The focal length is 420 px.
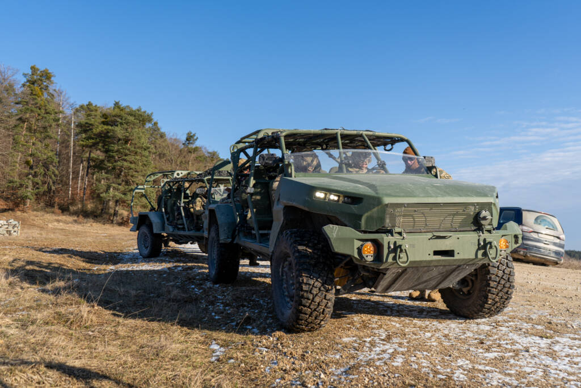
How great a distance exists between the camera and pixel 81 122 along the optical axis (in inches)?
1534

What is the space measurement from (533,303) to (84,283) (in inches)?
265

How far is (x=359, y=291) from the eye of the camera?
257 inches

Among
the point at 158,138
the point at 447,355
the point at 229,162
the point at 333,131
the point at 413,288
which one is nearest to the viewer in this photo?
the point at 447,355

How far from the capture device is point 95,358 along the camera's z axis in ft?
11.9

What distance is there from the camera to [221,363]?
3.56 m

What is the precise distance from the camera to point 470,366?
3.41m

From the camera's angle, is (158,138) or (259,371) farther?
(158,138)

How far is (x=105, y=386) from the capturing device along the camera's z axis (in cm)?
308

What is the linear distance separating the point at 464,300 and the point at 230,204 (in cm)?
391

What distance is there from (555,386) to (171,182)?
1026 centimetres

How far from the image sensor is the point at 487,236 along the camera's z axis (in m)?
3.95

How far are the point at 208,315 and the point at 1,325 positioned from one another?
6.99 feet

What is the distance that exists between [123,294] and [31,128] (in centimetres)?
3714

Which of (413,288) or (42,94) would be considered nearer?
(413,288)

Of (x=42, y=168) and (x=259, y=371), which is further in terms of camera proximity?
(x=42, y=168)

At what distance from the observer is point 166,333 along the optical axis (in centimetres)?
437

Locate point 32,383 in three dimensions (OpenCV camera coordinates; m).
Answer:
(-1.85, 1.36, 3.00)

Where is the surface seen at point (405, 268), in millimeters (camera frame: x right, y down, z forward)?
(1064, 690, 3854)

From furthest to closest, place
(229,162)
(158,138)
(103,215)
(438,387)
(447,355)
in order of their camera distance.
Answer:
1. (158,138)
2. (103,215)
3. (229,162)
4. (447,355)
5. (438,387)

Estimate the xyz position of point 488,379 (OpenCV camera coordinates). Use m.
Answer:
(1.49, 1.39, 3.14)

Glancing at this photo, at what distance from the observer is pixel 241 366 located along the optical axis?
3.47m

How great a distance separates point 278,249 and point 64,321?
248 cm
